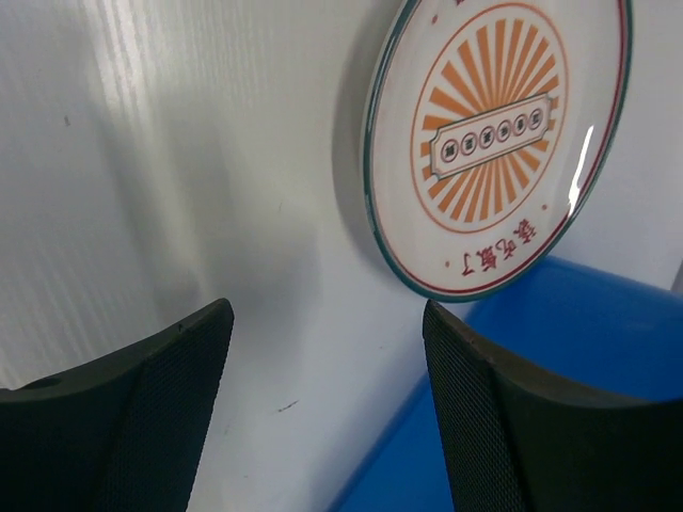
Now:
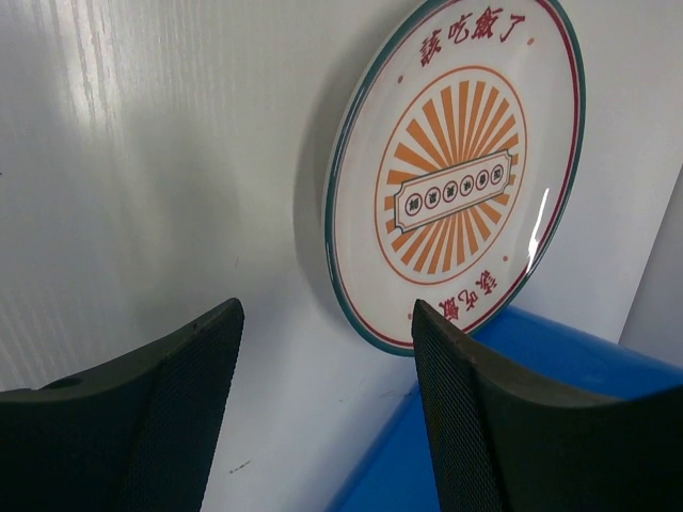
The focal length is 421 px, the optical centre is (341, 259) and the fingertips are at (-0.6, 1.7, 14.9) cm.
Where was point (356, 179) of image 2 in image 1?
[392, 126]
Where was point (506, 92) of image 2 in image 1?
[545, 30]
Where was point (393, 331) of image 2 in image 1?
[434, 278]
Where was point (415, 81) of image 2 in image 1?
[450, 21]
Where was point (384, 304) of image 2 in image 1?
[424, 252]
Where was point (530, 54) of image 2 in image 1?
out of view
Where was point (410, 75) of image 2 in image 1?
[444, 14]
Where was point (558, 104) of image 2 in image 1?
[602, 40]
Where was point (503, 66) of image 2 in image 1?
[542, 3]
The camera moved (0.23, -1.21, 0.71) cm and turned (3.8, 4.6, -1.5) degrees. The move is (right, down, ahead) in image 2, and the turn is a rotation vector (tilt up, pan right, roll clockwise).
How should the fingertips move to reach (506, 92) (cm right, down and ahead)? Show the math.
In image 1: (545, 30)
Lens distortion: small, but the point shifts too little to triangulate reliably
Estimated depth ≈ 23.1 cm
Right of the camera = (x - centre x) * depth / focal length = (506 - 341) * 23.1 / 421 = 9.1 cm
Down from the camera = (y - centre y) * depth / focal length = (92 - 259) * 23.1 / 421 = -9.2 cm
Offset = (right, down, depth) - fingertips = (9.1, -9.2, 23.1) - (-0.6, 1.7, 14.9) = (9.7, -10.9, 8.2) cm
Between the fingers? no
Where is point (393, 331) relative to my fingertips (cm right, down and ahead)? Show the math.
In image 1: (434, 278)
Lens distortion: small
With the camera's turn undone = (434, 278) rotated by (-3.8, -4.6, 1.5) degrees = (399, 308)
Disparity in y = 308 - 331 = -23 px
Pixels from centre = 308 - 259 = 49 px
Depth = (focal length * move down - pixels from centre * move ahead) / disparity = (421 * (-1.21) - 49 * 0.71) / (-23) = (-509.41 - 34.79) / (-23) = -544.2 / (-23) = 23.7 cm
Right of the camera = (x - centre x) * depth / focal length = (393 - 341) * 23.7 / 421 = 2.9 cm
Down from the camera = (y - centre y) * depth / focal length = (331 - 259) * 23.7 / 421 = 4.1 cm
Offset = (right, down, depth) - fingertips = (2.9, 4.1, 23.7) - (-0.6, 1.7, 14.9) = (3.5, 2.4, 8.8) cm
Between the fingers? no
